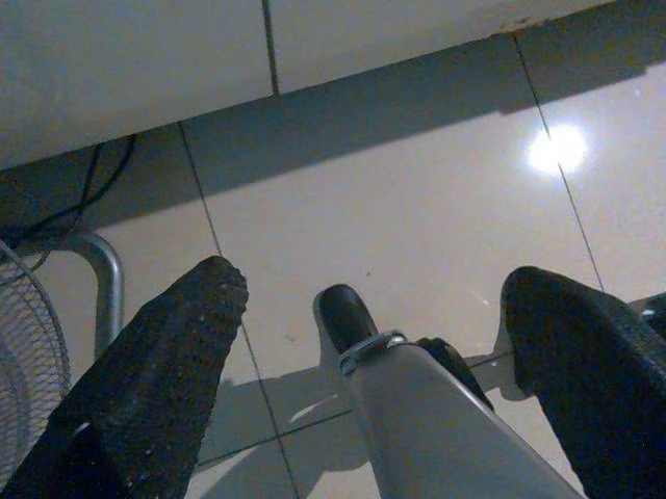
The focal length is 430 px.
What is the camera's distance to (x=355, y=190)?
646 mm

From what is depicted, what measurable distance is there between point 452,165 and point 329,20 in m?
0.311

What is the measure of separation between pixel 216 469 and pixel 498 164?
636 mm

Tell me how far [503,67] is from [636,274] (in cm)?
39.7

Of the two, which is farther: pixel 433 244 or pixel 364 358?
pixel 433 244

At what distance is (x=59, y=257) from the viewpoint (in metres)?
0.604

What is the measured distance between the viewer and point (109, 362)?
0.065 m

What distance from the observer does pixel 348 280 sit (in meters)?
0.634

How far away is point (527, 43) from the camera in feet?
2.204

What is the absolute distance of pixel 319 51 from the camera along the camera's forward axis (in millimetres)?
488

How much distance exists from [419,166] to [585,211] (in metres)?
0.276

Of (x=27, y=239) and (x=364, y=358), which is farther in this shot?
(x=27, y=239)

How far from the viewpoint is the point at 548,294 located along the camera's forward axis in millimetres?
85

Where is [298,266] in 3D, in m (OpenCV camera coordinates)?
(-0.059, 0.024, 0.635)

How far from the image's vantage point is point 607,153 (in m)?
0.670

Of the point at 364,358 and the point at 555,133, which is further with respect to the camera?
the point at 555,133

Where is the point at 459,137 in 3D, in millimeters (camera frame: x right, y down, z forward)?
(194, -179, 660)

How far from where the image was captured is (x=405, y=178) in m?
0.651

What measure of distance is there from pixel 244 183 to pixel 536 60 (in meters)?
0.509

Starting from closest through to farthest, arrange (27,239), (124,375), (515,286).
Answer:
(124,375) < (515,286) < (27,239)

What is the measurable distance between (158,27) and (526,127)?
55.0 centimetres

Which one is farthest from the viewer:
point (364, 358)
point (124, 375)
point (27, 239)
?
point (27, 239)

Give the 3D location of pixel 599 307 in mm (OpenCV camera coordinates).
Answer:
(46, 10, 72)
